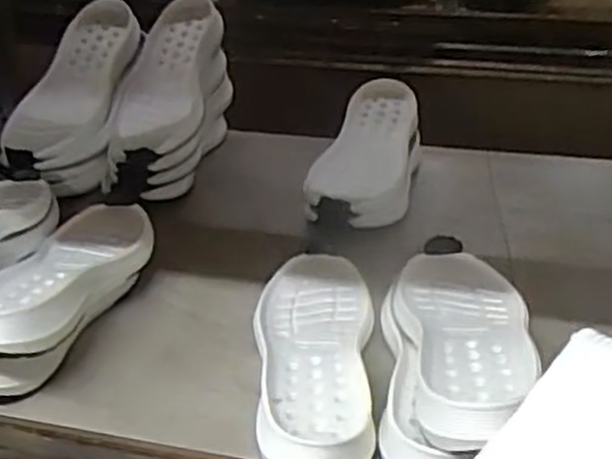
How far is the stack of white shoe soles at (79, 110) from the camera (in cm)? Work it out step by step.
Endpoints: (110, 0), (56, 196)
Real size ≈ 27.1 cm
Size in pixels = √((110 - 56)² + (196 - 0)²) = 203 px
Focal length ≈ 780 px
Depth = focal length × real size / size in pixels = 780 × 27.1 / 203 = 104.1 cm
